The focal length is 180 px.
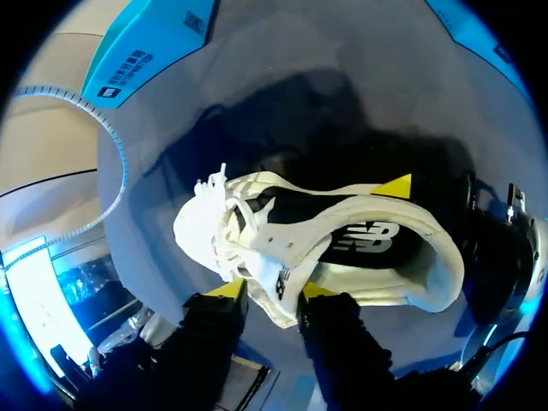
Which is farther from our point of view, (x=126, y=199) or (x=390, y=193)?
(x=126, y=199)

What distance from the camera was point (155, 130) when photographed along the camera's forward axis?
0.26m

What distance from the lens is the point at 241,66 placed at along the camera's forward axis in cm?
18.3

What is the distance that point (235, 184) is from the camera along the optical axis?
0.20 meters

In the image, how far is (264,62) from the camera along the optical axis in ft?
0.57

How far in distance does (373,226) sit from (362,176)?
57 mm

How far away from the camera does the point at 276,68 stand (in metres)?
0.17

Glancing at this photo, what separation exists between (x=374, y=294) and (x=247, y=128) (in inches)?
8.41

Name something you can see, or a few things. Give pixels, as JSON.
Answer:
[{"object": "white shoe tongue", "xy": [279, 279]}]

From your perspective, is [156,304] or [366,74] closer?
[366,74]

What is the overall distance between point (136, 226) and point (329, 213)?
1.425ft

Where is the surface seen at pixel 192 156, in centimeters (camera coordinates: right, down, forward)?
(-11.6, -7.8, 23.8)

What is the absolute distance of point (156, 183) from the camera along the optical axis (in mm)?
281

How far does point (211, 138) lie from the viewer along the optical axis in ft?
0.72

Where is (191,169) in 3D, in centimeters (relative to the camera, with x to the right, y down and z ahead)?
(-11.9, -5.9, 24.3)

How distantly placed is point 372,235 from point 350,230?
2.1cm

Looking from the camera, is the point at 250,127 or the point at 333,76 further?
the point at 250,127

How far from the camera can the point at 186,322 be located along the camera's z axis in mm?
67
